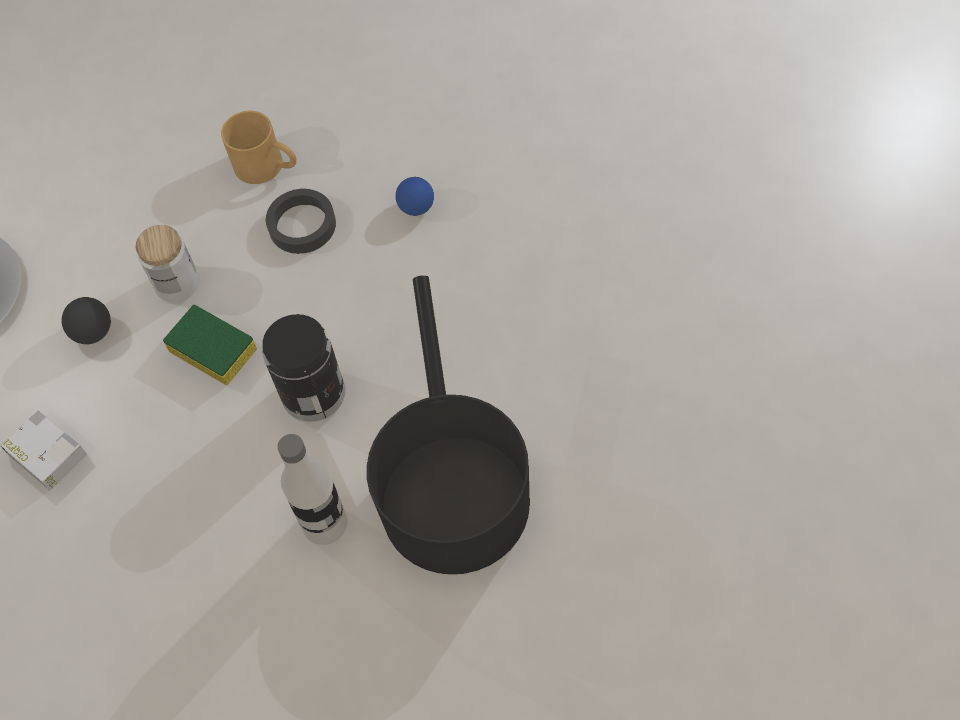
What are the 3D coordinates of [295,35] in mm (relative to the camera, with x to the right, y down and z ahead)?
(-299, -525, 2162)

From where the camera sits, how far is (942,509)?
1685 mm

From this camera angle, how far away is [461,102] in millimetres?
2068

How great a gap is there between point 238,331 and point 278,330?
0.160m

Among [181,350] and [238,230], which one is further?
[238,230]

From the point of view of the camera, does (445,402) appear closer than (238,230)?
Yes

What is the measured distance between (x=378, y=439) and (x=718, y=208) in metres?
0.631

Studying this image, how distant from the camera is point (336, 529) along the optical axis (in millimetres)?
1700

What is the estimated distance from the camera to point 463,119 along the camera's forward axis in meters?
2.051

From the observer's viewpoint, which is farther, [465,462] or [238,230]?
[238,230]

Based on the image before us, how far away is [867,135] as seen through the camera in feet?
6.503

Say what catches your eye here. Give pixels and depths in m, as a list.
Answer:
- jar (303, 367): 1.686 m
- sponge (210, 344): 1.844 m

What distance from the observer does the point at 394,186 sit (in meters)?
1.997

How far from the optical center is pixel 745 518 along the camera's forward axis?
5.571 ft

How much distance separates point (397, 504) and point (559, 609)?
0.828 ft

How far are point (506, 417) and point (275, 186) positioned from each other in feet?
1.939

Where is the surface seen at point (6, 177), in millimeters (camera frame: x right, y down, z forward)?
(-730, -281, 2058)

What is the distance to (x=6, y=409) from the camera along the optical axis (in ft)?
6.082
